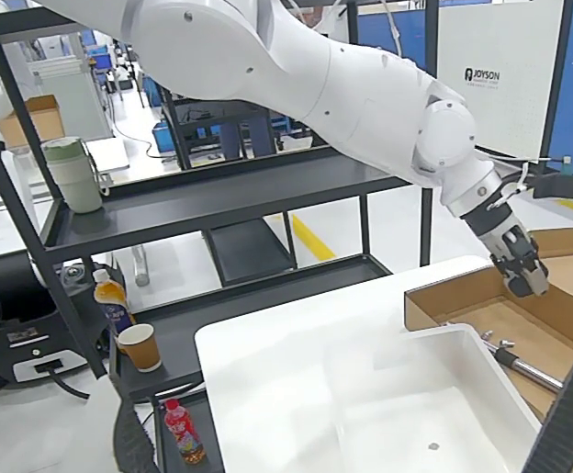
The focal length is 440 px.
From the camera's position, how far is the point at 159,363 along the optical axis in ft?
3.752

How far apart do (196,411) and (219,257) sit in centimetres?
111.8

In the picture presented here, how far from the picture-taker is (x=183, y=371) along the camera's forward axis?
3.587 ft

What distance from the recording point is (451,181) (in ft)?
1.781

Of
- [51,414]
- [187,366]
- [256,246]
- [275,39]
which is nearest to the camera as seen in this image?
[275,39]

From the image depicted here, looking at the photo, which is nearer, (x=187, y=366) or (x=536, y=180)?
(x=536, y=180)

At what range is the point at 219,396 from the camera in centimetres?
59.9

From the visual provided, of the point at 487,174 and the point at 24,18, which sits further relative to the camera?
the point at 24,18

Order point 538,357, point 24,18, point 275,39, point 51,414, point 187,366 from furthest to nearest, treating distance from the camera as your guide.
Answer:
point 51,414 → point 187,366 → point 24,18 → point 538,357 → point 275,39

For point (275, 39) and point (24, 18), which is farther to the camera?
point (24, 18)

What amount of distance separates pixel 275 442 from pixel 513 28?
324.5cm

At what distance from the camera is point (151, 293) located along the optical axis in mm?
2362

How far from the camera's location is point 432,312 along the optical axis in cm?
70.1

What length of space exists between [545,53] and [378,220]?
1.473 meters

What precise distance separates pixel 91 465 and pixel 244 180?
1.079 metres

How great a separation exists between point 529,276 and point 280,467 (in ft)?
1.288

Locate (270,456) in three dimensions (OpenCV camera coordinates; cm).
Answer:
(-2.5, 25.3, 48.3)

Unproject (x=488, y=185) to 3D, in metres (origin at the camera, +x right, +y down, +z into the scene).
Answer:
(0.241, -0.063, 0.528)

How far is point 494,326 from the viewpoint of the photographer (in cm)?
65.6

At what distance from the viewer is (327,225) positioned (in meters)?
2.811

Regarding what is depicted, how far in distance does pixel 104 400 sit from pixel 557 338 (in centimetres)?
67.7

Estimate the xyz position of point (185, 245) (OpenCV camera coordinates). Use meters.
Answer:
(-0.618, 0.080, 2.851)

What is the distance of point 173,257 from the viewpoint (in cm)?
272.8
